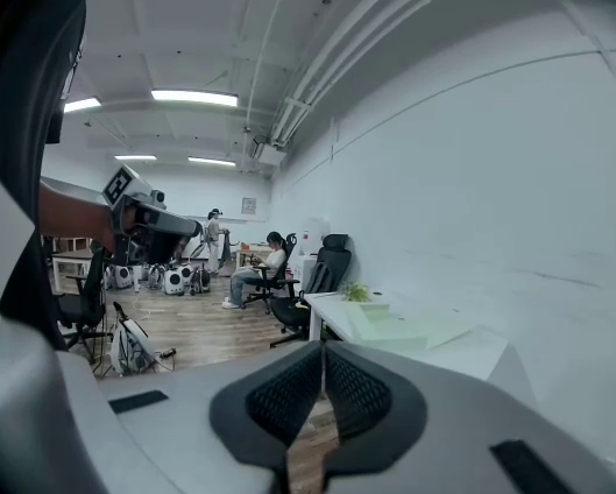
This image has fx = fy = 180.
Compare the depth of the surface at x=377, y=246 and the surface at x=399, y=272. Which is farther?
surface at x=377, y=246
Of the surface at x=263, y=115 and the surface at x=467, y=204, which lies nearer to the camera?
surface at x=467, y=204
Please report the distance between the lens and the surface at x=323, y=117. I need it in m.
2.48
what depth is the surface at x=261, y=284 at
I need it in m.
2.42
